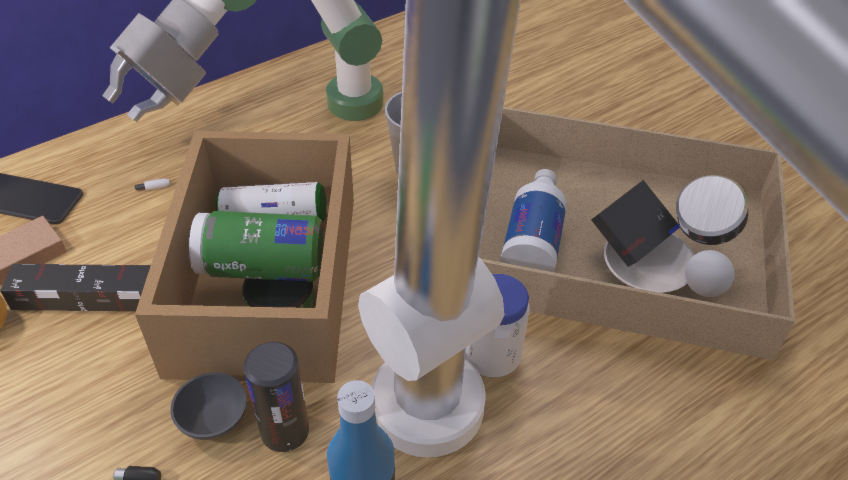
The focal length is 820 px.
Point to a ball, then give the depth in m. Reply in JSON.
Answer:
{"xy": [709, 273], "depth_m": 0.971}

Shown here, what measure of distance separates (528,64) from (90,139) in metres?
0.706

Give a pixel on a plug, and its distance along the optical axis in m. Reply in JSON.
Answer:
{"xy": [153, 184], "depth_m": 1.147}

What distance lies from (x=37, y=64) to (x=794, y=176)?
1.214 m

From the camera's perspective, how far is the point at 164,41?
1085 mm

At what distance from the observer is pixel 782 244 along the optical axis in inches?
39.70

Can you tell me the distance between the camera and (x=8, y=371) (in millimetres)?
945

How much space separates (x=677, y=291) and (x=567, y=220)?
6.93 inches

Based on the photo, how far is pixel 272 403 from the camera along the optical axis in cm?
80.5

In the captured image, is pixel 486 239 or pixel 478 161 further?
pixel 486 239

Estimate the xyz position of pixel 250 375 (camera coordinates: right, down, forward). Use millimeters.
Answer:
(-167, 130, 788)

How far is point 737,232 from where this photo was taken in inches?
39.73

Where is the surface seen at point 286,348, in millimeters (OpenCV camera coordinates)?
(-136, 107, 810)

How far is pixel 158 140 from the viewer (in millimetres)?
1228

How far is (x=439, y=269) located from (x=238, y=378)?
36.3cm

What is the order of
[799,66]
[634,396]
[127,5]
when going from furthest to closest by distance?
[127,5] > [634,396] > [799,66]

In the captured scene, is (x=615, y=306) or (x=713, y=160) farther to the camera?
(x=713, y=160)

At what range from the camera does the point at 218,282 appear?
3.402 ft

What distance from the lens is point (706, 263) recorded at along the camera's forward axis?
3.200 ft
